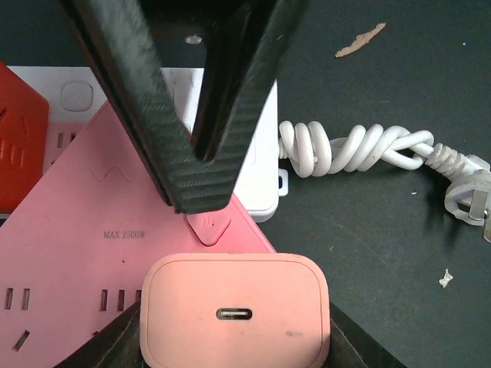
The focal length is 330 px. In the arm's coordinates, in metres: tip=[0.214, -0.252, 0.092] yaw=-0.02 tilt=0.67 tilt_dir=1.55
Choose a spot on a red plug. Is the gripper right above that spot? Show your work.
Red plug: pixel (5, 113)
Going straight down, the gripper lands at: (234, 318)
Offset right in the picture ≈ -0.092 m
Offset up in the picture ≈ 0.075 m
Picture right, in the arm's axes = (cos(yaw), sin(yaw)) = (cos(-0.02), sin(-0.02)) = (1.000, -0.020)
Picture up, in the arm's axes = (-sin(yaw), cos(yaw)) = (0.020, 1.000)
Move = offset right × picture right + offset up × picture up = -0.092 × (1.000, -0.020) + 0.075 × (0.020, 1.000) = (-0.090, 0.077) m
Target = tip + move = (0.214, -0.252) + (-0.090, 0.077) = (0.124, -0.175) m
Length of the move = √((-0.090)² + 0.077²) = 0.118 m
Lined up (within 0.02 m)? 0.118 ≥ 0.02, so no
